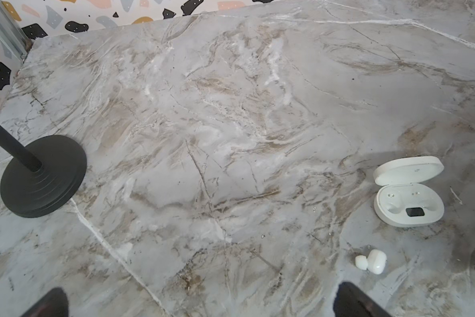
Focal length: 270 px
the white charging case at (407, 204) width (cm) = 5.5
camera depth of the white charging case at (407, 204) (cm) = 26.9
